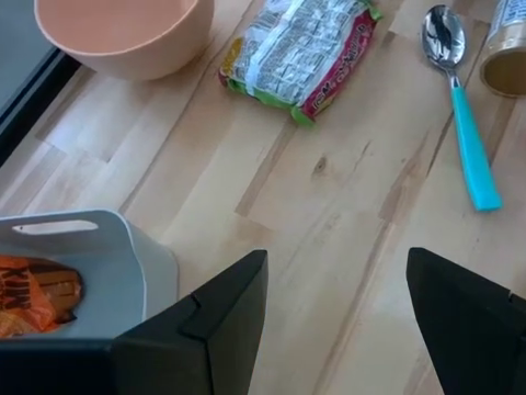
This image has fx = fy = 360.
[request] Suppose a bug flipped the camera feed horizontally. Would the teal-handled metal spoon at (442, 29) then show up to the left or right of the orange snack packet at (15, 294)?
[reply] left
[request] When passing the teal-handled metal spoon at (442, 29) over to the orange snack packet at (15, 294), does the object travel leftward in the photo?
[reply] yes
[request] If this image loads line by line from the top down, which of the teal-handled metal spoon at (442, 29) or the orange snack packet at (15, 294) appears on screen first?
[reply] the teal-handled metal spoon
